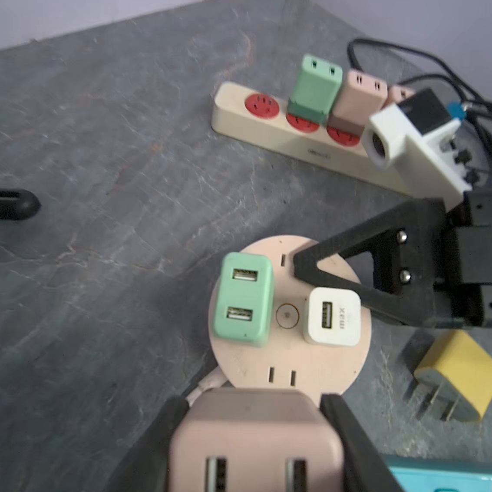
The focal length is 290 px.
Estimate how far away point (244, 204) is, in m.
0.273
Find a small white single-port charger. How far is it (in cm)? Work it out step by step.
Position in the image: (334, 306)
Edges: (305, 314), (360, 319)
Size in the image = sqrt((360 - 305)**2 + (319 - 314)**2) = 55 px
Physical size ~ 2.6 cm
Depth = focal length * physical size / size in the image = 290 * 2.6 / 55 = 13.7 cm
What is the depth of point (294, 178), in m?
0.302
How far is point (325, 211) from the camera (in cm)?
28.8
